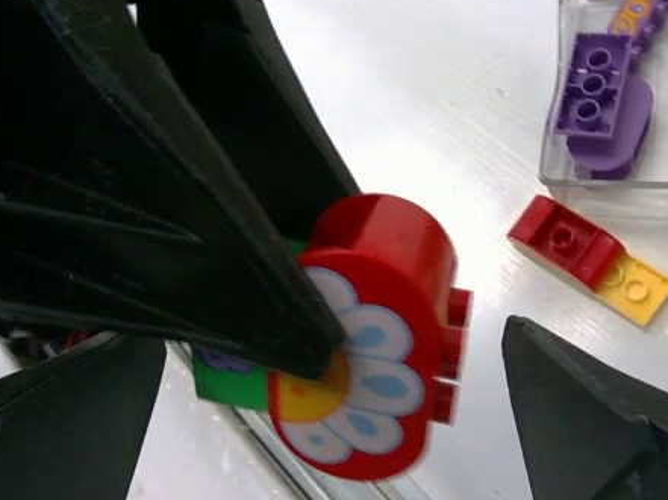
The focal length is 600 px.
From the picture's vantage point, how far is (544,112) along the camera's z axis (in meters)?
0.40

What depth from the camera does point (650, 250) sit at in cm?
34.8

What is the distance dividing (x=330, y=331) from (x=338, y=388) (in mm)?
18

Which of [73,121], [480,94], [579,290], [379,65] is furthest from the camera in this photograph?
[379,65]

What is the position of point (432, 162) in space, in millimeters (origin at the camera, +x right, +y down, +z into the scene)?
(71, -62, 424)

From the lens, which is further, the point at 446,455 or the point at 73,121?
the point at 446,455

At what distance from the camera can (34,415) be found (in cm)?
9.2

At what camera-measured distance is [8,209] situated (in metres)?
0.11

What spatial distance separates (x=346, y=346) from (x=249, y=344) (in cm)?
2.0

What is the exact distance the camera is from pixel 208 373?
0.14 metres

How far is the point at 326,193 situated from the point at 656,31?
32.0cm

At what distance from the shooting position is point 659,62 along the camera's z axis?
1.220ft

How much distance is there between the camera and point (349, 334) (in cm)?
12.3

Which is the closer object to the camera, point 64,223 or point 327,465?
point 64,223

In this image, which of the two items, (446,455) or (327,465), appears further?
(446,455)

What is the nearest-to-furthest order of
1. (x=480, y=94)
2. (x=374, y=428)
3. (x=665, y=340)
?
(x=374, y=428) → (x=665, y=340) → (x=480, y=94)

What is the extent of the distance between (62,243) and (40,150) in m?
0.02

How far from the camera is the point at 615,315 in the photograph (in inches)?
13.68

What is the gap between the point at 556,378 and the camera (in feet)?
0.36

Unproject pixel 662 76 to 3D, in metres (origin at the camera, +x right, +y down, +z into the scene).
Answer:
(0.209, -0.110, 0.369)

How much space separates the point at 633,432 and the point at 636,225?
315 millimetres

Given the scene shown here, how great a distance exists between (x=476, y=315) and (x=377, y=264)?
0.935 feet

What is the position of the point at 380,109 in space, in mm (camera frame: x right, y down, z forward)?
(36, -107, 453)
